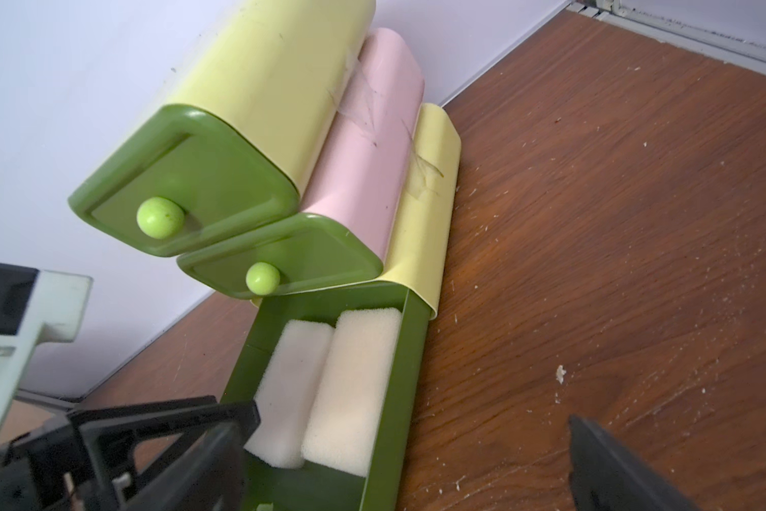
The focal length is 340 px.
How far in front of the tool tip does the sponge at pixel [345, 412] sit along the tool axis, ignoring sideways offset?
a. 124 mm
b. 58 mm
a
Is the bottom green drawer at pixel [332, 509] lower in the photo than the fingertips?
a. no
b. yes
b
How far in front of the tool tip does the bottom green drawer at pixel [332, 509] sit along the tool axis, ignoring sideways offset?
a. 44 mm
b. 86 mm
b
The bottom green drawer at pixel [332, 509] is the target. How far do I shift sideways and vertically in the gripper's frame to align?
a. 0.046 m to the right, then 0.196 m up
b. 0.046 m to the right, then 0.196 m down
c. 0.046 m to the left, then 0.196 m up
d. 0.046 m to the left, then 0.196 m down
d
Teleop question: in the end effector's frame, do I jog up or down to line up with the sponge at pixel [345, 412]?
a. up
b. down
b
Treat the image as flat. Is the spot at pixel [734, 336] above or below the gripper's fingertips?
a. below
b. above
b
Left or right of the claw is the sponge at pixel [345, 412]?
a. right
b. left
b
